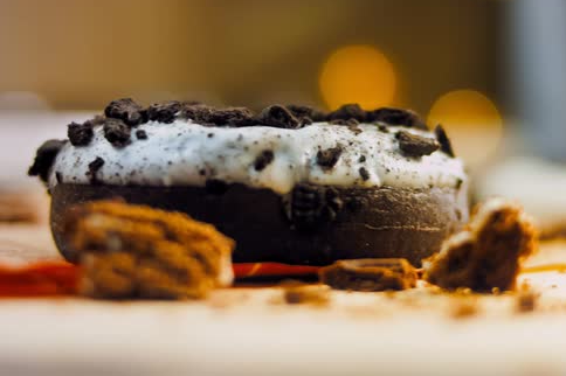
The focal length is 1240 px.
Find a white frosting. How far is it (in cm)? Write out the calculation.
Location: (242, 151)
Endpoints: (56, 158), (460, 161)
Size in the image = √((460 − 56)² + (161 − 158)²) = 404 px
Real size ≈ 7.9 cm
Distance from the camera = focal length × real size ÷ size in the image = 1240 × 7.9 ÷ 404 = 24.2 cm
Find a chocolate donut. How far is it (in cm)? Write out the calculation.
Location: (268, 176)
Endpoints: (36, 155), (464, 197)
Size in the image = √((464 − 36)² + (197 − 155)²) = 430 px
Real size ≈ 8.5 cm
Distance from the camera = focal length × real size ÷ size in the image = 1240 × 8.5 ÷ 430 = 24.5 cm
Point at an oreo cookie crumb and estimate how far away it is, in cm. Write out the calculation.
Location: (219, 116)
Endpoints: (183, 112), (253, 119)
Size in the image = √((253 − 183)² + (119 − 112)²) = 70 px
Real size ≈ 1.4 cm
Distance from the camera = focal length × real size ÷ size in the image = 1240 × 1.4 ÷ 70 = 24.8 cm
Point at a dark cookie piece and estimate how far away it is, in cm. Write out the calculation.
Location: (370, 274)
Endpoints: (319, 274), (415, 274)
Size in the image = 415 − 319 = 96 px
Real size ≈ 1.8 cm
Distance from the camera = focal length × real size ÷ size in the image = 1240 × 1.8 ÷ 96 = 23.2 cm
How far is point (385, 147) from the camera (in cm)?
25.4
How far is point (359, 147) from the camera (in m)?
0.250
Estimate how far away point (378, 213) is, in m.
0.249
